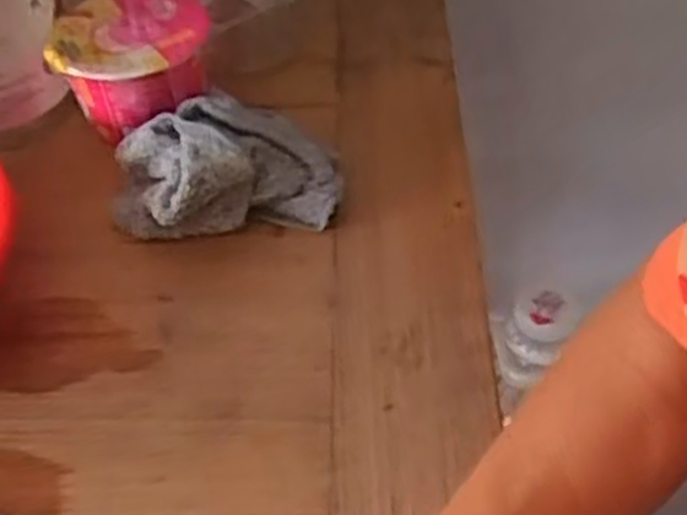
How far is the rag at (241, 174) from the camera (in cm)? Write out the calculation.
Edge pixels: (114, 200), (342, 187)
Actual span ~ 13.4 cm
Span in the image = sqrt((342 - 114)**2 + (200 - 187)**2) = 228 px
Focal length ~ 940 px
Distance = focal length * actual span / span in the image = 940 * 13.4 / 228 = 55.2 cm
